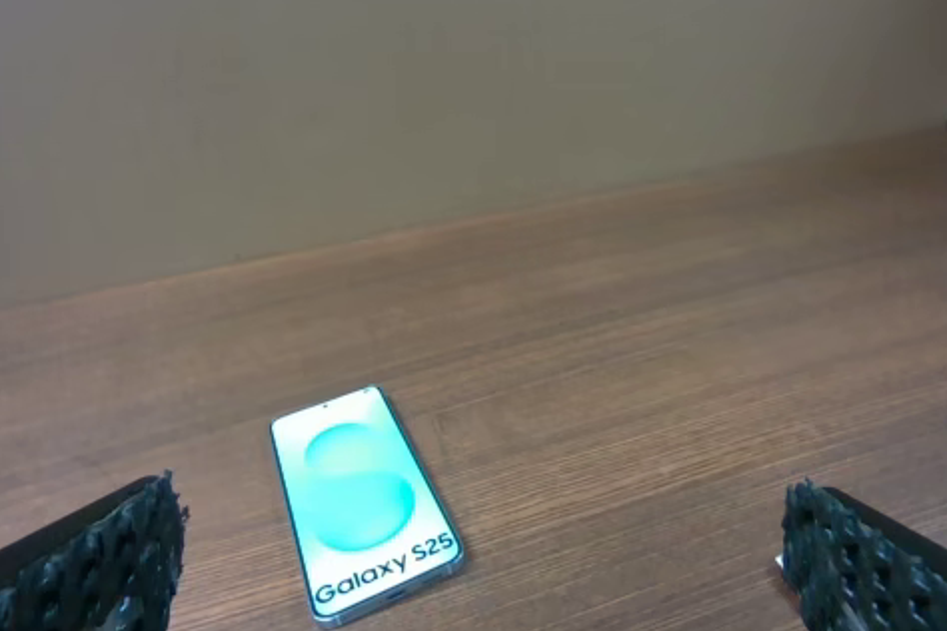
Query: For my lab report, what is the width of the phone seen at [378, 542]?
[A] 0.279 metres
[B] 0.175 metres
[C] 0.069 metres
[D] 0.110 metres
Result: C
